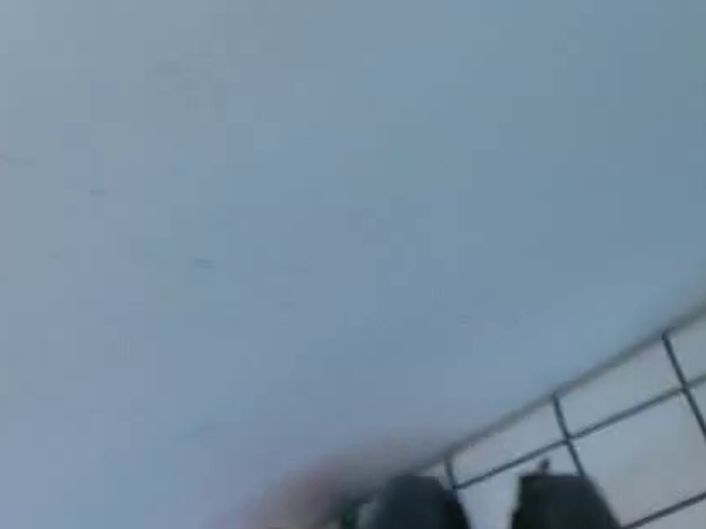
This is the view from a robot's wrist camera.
Between the point at column 228, row 448 and the point at column 232, row 130, which is further from where the shot was taken?
=> the point at column 228, row 448
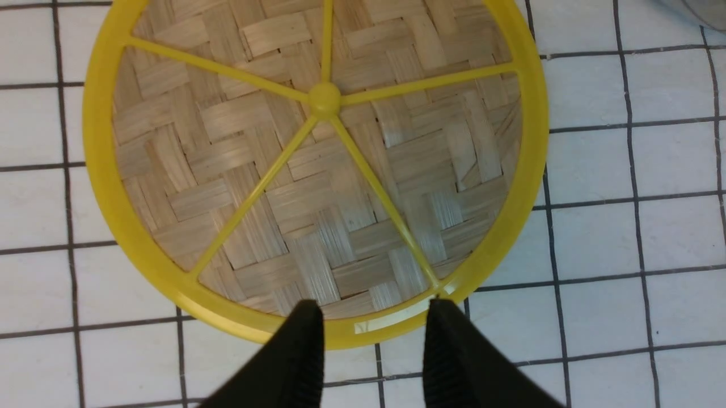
Between the point at column 463, row 129 and the point at column 486, row 375, which is further from where the shot was taken?
=> the point at column 463, row 129
